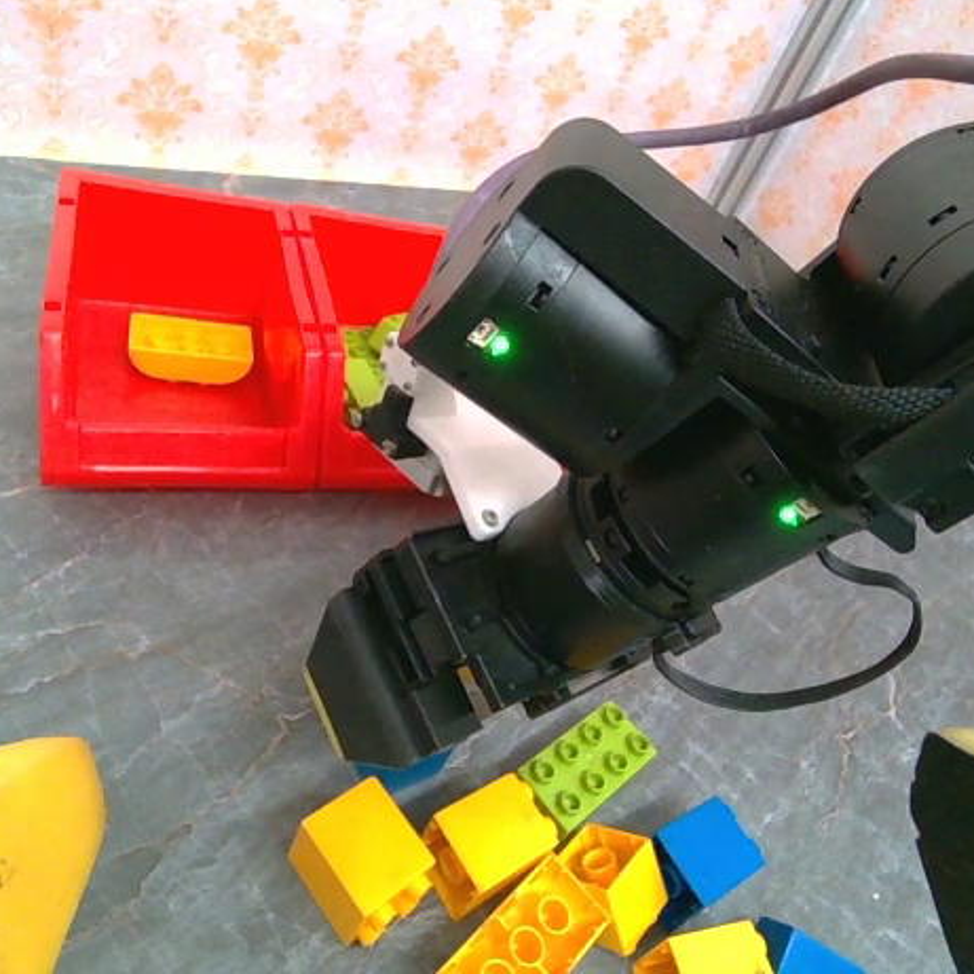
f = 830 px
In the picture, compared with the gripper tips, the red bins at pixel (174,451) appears higher.
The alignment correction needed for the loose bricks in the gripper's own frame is 0 centimeters to the left and 18 centimeters down.
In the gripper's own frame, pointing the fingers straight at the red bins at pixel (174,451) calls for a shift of 15 centimeters to the left and 8 centimeters down.
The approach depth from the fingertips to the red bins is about 27 centimeters.
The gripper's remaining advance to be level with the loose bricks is 15 centimeters.
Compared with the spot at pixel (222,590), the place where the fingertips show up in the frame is lower.
